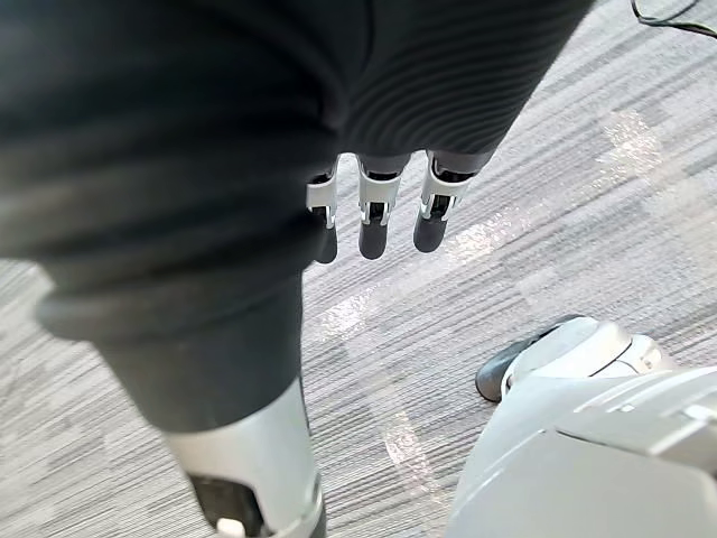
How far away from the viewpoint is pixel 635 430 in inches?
5.93

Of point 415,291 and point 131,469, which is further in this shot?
point 131,469

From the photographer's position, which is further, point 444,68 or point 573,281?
point 573,281

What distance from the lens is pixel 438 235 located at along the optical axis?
178 mm

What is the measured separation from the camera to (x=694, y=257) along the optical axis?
445 mm

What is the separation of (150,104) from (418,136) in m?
0.06

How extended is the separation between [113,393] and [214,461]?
881 millimetres

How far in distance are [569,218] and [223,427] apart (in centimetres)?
57.5

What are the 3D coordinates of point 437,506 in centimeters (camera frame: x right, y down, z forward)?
(13.0, 33.4, 50.4)

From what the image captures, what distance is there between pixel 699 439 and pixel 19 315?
1.32m

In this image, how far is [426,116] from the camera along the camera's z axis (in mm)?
79

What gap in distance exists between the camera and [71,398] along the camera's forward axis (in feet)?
2.63

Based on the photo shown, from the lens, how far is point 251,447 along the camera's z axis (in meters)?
0.07

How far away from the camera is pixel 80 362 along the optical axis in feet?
2.66

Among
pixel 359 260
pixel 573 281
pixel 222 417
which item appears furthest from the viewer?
pixel 359 260

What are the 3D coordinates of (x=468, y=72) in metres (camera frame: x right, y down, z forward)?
(0.024, -0.042, 0.067)

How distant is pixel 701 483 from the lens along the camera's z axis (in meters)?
0.12

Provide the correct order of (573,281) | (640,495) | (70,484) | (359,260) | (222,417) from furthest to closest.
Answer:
1. (70,484)
2. (359,260)
3. (573,281)
4. (640,495)
5. (222,417)

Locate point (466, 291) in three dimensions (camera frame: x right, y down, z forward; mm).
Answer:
(185, 15, 537)

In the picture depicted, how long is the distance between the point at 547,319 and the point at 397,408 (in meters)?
0.26

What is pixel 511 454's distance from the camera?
0.20 metres

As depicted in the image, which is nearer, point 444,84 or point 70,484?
point 444,84

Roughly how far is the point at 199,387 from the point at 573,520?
0.16 m
